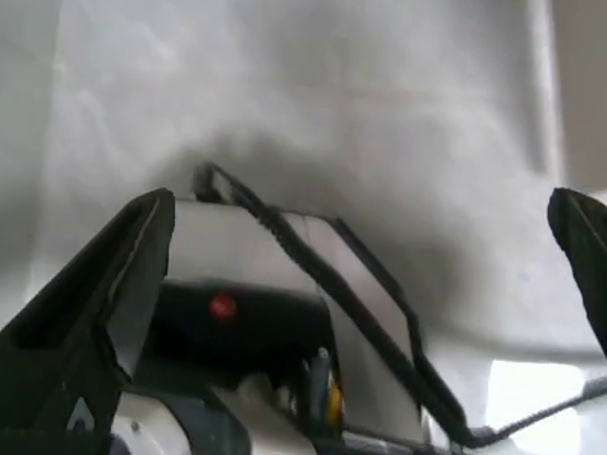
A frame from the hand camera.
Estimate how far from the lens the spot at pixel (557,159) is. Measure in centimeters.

That's 71.9 centimeters.

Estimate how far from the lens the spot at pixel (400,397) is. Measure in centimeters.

That's 56.7 centimeters.

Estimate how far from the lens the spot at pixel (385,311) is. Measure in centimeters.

That's 57.5 centimeters.

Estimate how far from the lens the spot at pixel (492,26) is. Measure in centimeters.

That's 75.2 centimeters.

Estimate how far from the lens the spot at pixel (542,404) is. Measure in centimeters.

That's 73.8 centimeters.

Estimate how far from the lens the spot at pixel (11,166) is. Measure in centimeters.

That's 88.0 centimeters.

